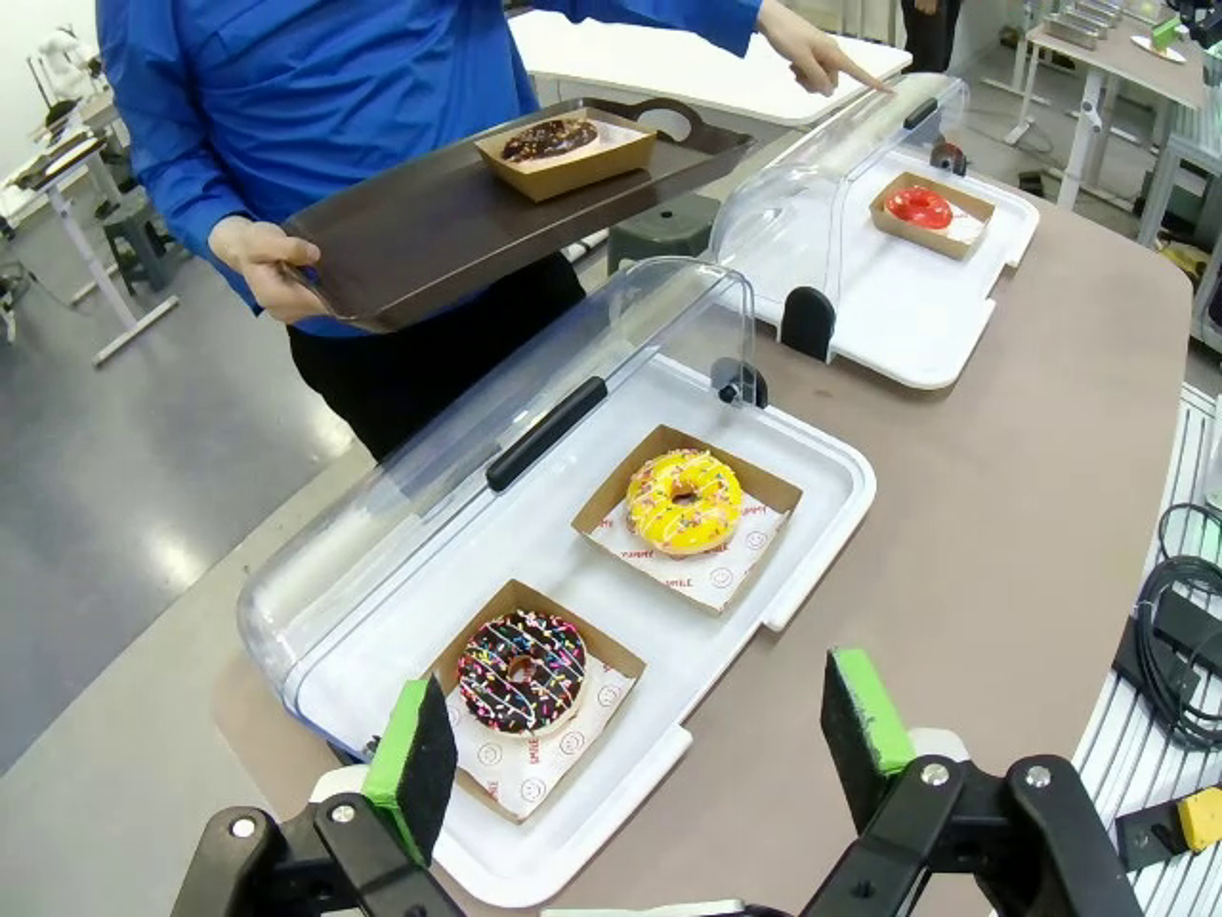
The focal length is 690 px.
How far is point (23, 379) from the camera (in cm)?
219.8
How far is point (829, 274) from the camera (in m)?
0.624
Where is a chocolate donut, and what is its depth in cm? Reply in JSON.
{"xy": [524, 660], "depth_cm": 46.7}
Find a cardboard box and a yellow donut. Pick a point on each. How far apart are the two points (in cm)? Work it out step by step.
Cardboard box: at (621, 148), depth ~ 55.8 cm
Yellow donut: at (680, 526), depth ~ 53.5 cm
Offset across the image ~ 32.7 cm
Depth offset = 55.8 - 53.5 = 2.3 cm
Distance = sqrt(offset across the image**2 + depth offset**2) = sqrt(32.7**2 + 2.3**2) = 32.8 cm
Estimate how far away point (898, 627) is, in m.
0.492
